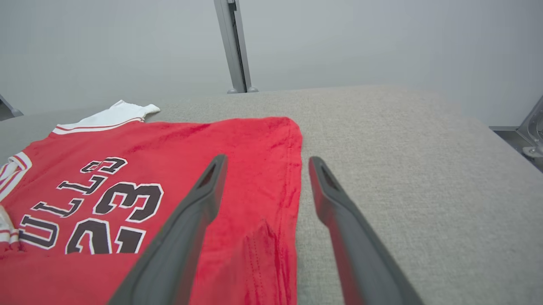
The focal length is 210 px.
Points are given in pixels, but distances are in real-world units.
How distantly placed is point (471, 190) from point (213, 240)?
0.251m

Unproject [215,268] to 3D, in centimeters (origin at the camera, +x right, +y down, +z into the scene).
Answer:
(-4.2, 9.1, 15.7)

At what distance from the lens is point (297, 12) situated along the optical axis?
1.781ft

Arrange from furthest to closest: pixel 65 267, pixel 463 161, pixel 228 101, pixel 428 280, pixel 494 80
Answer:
pixel 494 80 → pixel 228 101 → pixel 463 161 → pixel 65 267 → pixel 428 280

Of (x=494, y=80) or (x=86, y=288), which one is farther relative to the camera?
(x=494, y=80)

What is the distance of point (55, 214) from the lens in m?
0.211

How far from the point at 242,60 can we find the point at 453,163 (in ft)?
1.915

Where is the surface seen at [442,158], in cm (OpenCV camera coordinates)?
(19.8, 1.0, 23.2)

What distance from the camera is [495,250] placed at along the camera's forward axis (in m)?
0.152

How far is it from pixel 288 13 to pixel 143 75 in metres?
0.505

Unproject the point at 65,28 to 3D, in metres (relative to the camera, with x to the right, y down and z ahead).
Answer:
(-0.620, -0.370, 0.597)

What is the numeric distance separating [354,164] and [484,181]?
5.16 inches

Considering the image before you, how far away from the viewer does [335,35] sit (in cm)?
57.3

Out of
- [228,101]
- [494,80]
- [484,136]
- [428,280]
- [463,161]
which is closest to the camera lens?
[428,280]

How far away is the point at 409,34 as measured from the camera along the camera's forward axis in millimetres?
552

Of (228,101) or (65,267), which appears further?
(228,101)

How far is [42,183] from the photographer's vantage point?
0.247m

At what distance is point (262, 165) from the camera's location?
9.10 inches

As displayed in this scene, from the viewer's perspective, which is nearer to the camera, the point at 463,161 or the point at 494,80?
the point at 463,161

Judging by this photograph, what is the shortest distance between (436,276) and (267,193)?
14.6 centimetres

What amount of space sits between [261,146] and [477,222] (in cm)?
21.8

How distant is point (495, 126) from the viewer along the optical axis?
2.329 feet

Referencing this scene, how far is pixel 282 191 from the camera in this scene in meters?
0.205
